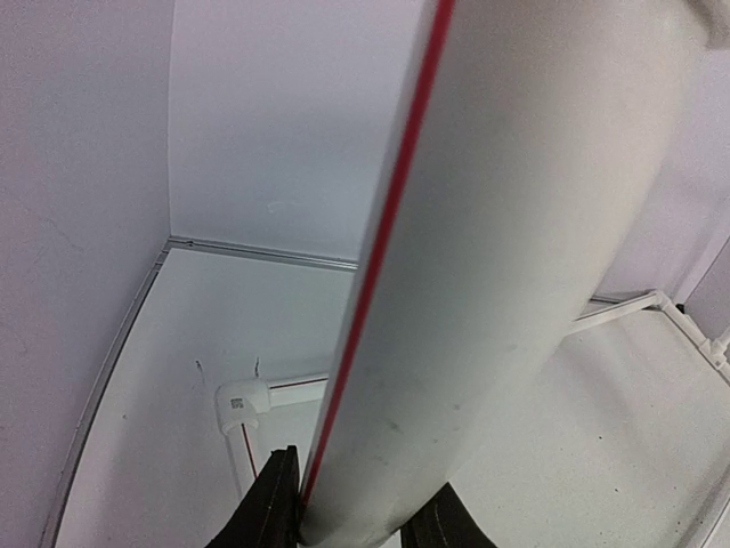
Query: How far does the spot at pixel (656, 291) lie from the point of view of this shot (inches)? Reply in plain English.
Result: The spot at pixel (656, 291) is at a depth of 26.9 inches.
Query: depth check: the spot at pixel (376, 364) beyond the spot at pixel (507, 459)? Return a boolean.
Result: False
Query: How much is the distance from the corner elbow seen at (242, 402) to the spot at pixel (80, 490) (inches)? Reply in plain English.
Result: The corner elbow seen at (242, 402) and the spot at pixel (80, 490) sit about 7.0 inches from each other.
